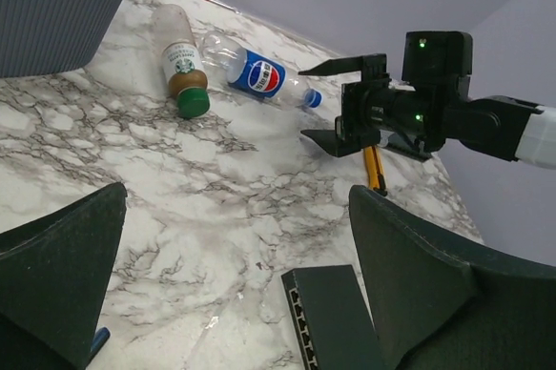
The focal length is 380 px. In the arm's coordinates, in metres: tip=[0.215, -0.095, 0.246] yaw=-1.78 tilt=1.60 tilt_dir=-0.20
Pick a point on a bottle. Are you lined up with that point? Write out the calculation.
Bottle: at (252, 73)
Where the gripper would land, going straight down: (88, 334)
Gap right in the image: about 0.125 m
Gap up in the image: about 0.367 m
Image right, in the arm's axes = (cos(yaw), sin(yaw)) = (cos(-1.78), sin(-1.78)) = (-0.208, -0.978)
Image up, in the arm's axes = (-sin(yaw), cos(yaw)) = (0.978, -0.208)
Move = gap right * image right + gap up * image up = 0.125 * (-0.208, -0.978) + 0.367 * (0.978, -0.208) = (0.333, -0.199) m
Goal = tip + move = (0.215, -0.095) + (0.333, -0.199) = (0.548, -0.294) m
Length of the move = sqrt(0.333^2 + (-0.199)^2) = 0.388 m
Lined up (within 0.02 m)? 0.388 >= 0.02, so no
